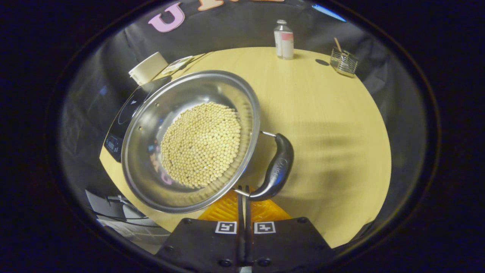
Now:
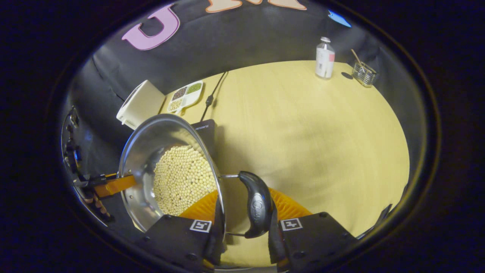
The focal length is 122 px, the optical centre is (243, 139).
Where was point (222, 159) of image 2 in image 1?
hidden
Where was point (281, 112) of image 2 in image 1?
hidden
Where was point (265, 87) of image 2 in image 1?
[223, 62]
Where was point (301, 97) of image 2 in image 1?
[241, 68]
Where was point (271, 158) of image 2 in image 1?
hidden
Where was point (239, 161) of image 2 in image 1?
hidden
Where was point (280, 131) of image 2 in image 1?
hidden
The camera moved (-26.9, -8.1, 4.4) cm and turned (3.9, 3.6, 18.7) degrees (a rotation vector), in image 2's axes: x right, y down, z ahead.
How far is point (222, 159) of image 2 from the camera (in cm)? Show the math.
In image 1: hidden, so can't triangulate
Depth ~ 28.1 cm
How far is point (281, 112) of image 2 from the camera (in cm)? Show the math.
In image 1: hidden, so can't triangulate
Depth ~ 29.4 cm
